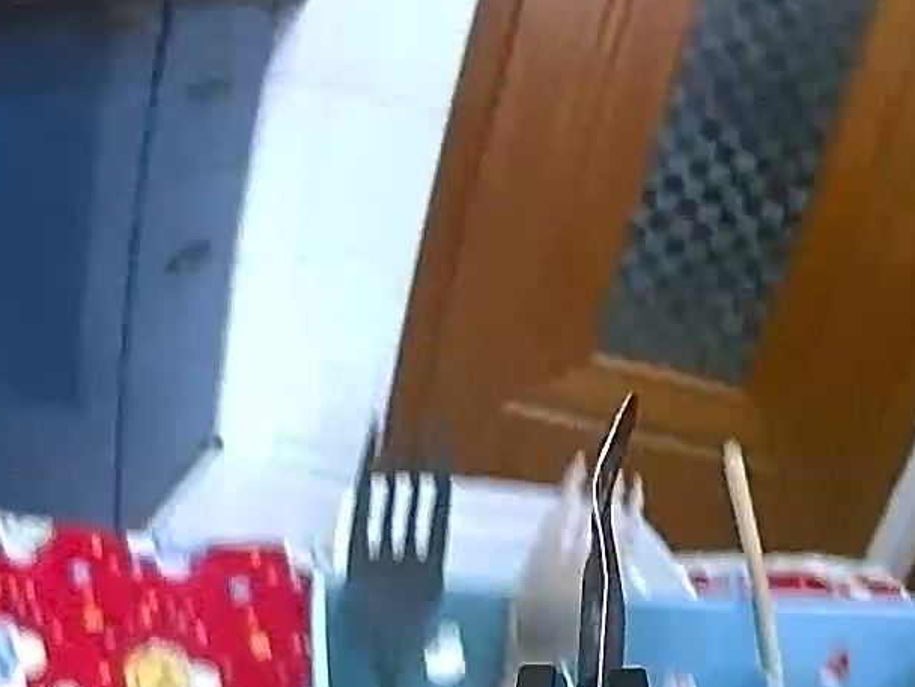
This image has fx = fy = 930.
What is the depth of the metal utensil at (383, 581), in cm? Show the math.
True span ≈ 2.4 cm
Edge pixels: (345, 577), (442, 589)
Span in pixels = √((442 - 345)² + (589 - 577)²) = 98 px
Depth = focal length · true span / span in pixels = 930 · 2.4 / 98 = 22.8 cm
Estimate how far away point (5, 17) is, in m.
0.568
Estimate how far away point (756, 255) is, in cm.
139.4
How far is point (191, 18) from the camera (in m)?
0.927
